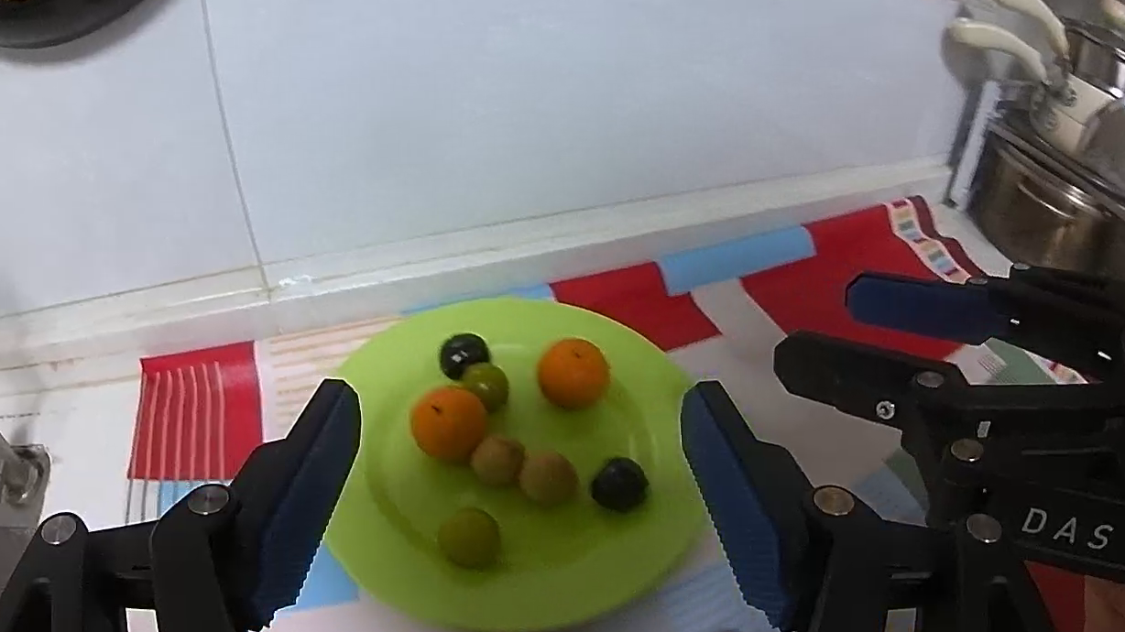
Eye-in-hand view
Is the orange seen at 574,367 more than 3 inches wide from edge to edge? Reply YES or NO.
Answer:
NO
Considering only the image's vertical axis, to reach the orange seen at 574,367, which way does the green plate seen at 570,561 need to move?
Answer:
up
